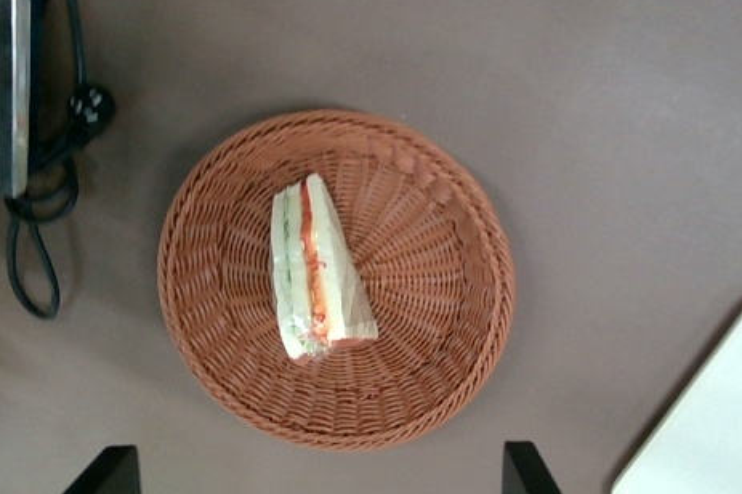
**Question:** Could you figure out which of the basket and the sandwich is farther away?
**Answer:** the basket

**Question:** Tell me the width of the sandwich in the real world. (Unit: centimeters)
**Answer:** around 6cm

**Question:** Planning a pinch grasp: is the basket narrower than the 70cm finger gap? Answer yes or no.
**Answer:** yes

